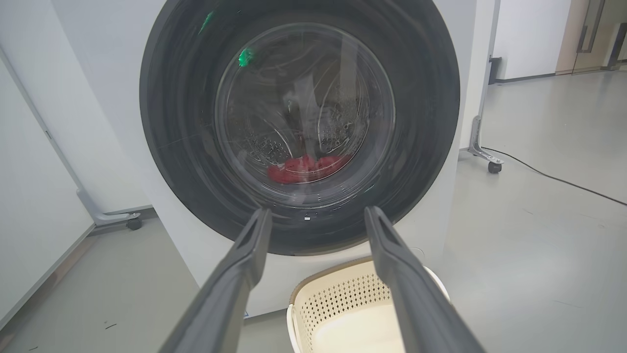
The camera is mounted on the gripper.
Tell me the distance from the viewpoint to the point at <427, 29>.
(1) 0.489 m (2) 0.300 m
(2)
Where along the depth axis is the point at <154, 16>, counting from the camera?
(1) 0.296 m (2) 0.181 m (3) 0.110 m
(1)
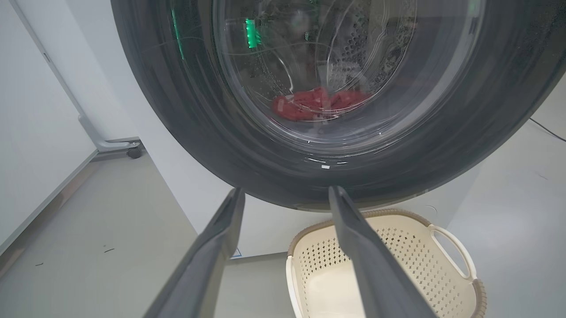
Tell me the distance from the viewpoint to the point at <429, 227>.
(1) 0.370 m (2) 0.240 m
(1)
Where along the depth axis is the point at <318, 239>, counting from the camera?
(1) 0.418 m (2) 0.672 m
(1)
